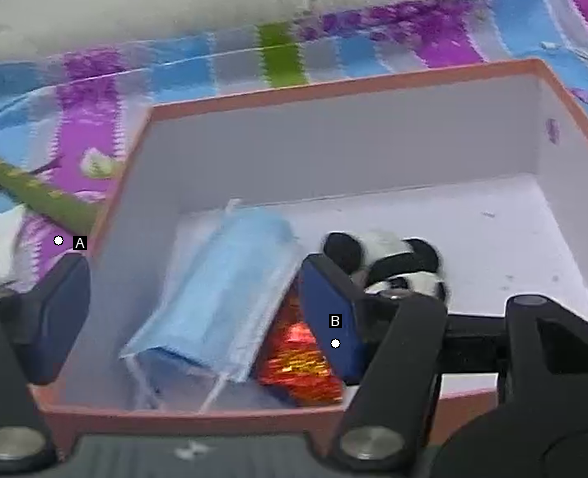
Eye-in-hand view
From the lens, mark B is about 11.9 centimetres away.
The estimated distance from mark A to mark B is 48.8 centimetres.
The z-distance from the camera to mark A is 54.9 centimetres.
